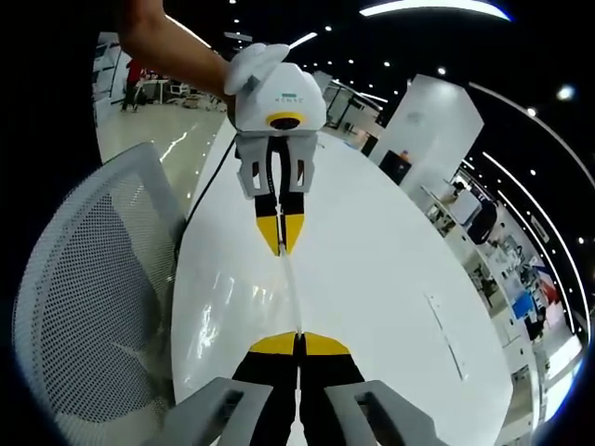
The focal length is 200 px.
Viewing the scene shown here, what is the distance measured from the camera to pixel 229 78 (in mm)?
105

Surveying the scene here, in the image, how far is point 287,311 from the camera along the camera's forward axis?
0.920ft

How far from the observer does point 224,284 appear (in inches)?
10.55

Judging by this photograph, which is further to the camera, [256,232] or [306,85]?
[256,232]

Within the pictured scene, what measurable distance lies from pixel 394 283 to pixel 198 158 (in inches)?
94.05

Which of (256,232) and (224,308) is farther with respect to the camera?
(256,232)

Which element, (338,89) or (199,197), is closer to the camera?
(199,197)

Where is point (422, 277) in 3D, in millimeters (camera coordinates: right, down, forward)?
(384, 118, 514)

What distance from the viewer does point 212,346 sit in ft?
0.654

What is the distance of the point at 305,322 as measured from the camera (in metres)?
0.277

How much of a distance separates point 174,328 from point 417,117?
319.7 cm

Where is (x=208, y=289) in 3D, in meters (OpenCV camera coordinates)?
(-0.125, 0.071, 0.251)

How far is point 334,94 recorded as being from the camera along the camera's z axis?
185.40 inches

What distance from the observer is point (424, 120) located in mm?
1933

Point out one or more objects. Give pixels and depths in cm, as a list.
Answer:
- desk [390, 279]: 44.1 cm
- bag [242, 316]: 24.6 cm

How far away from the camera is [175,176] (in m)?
1.629

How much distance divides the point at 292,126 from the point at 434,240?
3.216 ft

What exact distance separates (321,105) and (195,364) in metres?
0.287
